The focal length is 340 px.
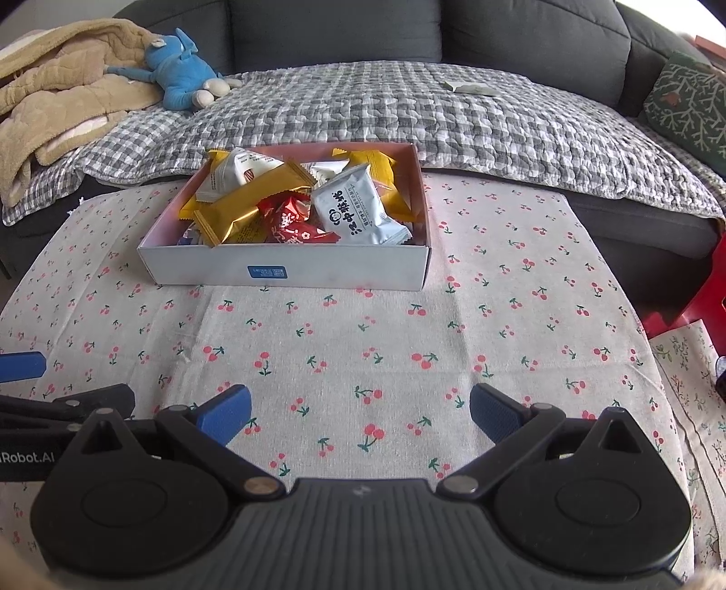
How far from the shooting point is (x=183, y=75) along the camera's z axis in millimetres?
561

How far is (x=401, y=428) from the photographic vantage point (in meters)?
0.200

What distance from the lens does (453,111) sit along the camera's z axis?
1.274 feet

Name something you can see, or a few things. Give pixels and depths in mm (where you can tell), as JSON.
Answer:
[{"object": "pale grey packet", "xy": [356, 211], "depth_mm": 256}, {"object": "red stool", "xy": [699, 304]}]

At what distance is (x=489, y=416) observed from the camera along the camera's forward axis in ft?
0.354

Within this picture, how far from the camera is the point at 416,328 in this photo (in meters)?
0.250

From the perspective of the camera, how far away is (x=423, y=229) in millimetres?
261

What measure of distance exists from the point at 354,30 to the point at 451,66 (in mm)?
265

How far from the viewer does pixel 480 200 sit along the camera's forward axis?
0.364 m

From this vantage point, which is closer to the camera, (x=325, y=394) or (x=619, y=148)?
(x=325, y=394)

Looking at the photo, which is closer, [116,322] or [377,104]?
[116,322]

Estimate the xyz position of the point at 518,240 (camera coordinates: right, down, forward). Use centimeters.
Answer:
(16.3, -7.0, 31.6)

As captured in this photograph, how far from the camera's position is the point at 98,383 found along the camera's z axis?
224 mm

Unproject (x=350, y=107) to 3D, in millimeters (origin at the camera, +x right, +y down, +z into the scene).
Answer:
(-13, -279, 410)

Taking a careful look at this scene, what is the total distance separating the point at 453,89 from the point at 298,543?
22.61 inches

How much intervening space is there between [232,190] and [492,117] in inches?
13.88

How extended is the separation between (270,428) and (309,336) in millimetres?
74

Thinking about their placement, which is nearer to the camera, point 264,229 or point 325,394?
point 325,394
